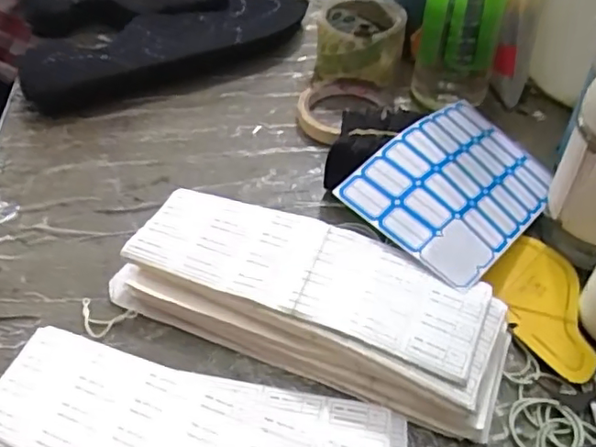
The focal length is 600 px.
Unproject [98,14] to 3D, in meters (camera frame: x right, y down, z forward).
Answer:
(-0.238, -0.250, 0.701)

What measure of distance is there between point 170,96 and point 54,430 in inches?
14.26

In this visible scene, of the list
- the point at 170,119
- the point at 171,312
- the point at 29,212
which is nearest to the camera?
the point at 171,312

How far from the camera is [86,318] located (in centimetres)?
44.0

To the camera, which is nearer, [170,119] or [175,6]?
[170,119]

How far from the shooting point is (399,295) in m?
0.40

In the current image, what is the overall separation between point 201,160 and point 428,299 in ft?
0.86

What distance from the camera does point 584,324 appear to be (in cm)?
43.3

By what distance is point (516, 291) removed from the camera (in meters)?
0.45

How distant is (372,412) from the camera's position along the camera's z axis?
389 mm

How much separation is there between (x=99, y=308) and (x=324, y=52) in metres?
0.36

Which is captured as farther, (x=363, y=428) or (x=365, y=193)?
(x=365, y=193)

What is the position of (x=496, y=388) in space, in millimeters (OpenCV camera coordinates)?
(129, 107, 395)

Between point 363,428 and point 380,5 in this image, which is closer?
point 363,428

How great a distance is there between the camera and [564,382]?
40.0cm

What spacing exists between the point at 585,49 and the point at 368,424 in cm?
40.6

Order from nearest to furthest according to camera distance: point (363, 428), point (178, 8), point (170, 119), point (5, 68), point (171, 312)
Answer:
point (363, 428)
point (171, 312)
point (170, 119)
point (178, 8)
point (5, 68)

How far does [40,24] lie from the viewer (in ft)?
2.34

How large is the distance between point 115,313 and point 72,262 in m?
0.07

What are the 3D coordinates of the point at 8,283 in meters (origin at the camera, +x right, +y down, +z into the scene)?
(-0.225, 0.046, 0.459)

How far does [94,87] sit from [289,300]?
1.160ft

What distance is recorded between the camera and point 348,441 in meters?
0.37

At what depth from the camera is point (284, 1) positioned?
0.71 meters
